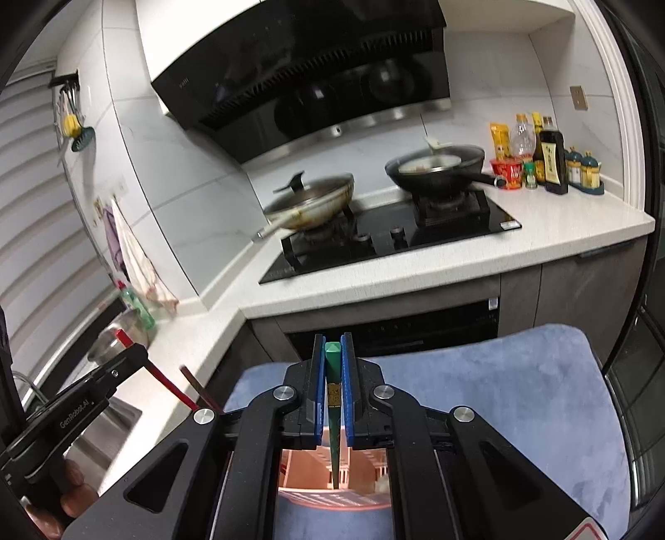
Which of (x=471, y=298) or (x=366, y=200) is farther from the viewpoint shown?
(x=366, y=200)

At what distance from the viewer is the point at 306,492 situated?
0.533ft

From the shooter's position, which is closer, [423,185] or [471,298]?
[471,298]

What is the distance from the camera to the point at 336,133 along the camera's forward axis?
0.861 meters

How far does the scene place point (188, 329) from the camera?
0.680 m

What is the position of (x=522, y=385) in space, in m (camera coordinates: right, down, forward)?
(0.277, 0.156, 0.280)

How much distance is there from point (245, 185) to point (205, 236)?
1.264 feet

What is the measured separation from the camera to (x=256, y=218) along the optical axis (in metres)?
1.093

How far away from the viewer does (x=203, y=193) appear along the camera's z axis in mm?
791

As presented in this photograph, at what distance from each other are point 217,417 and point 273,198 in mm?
1160

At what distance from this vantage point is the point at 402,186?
2.359 ft

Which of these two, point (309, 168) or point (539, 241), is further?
point (309, 168)

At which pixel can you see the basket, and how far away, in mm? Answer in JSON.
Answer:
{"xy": [333, 497], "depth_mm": 178}

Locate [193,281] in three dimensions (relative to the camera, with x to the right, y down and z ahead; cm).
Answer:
(-42.7, 0.4, 70.5)

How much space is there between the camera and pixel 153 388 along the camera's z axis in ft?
1.574

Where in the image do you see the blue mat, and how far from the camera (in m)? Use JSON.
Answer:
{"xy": [499, 395], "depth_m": 0.288}

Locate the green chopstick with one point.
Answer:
(333,366)

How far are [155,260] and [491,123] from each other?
4.341 feet

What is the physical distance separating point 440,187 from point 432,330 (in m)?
0.385

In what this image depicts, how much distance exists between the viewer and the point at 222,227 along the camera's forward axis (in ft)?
2.868
